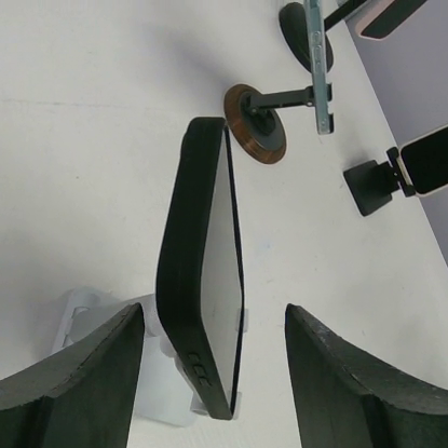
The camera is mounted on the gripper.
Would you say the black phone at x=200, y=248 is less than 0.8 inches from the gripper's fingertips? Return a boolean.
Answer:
false
